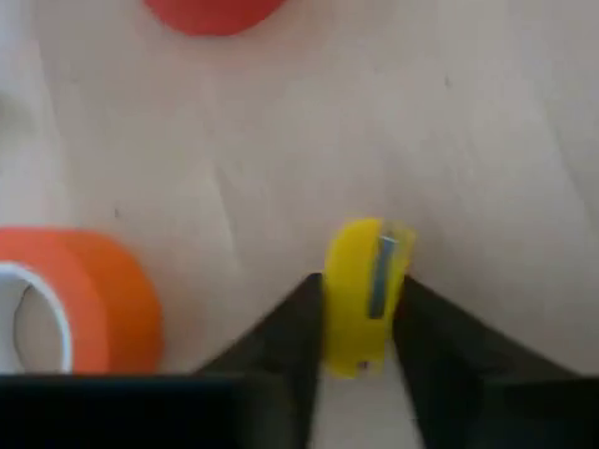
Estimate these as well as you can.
the yellow stapler seen at (361, 293) distance to camera (centimetres): 9.7
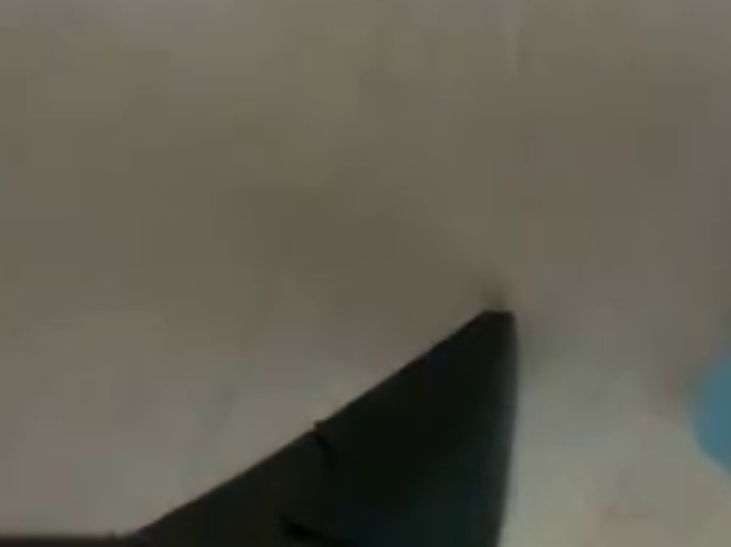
point (433, 72) distance to camera (centimetres): 9.8
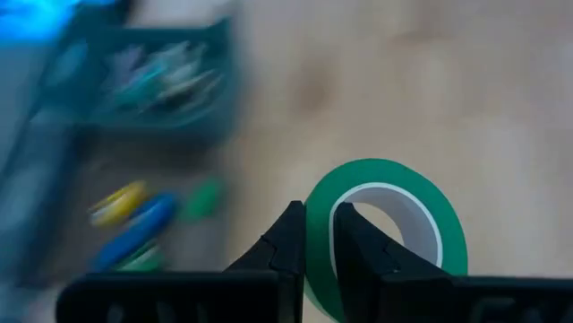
point (423, 72) distance to camera (centimetres): 32.3
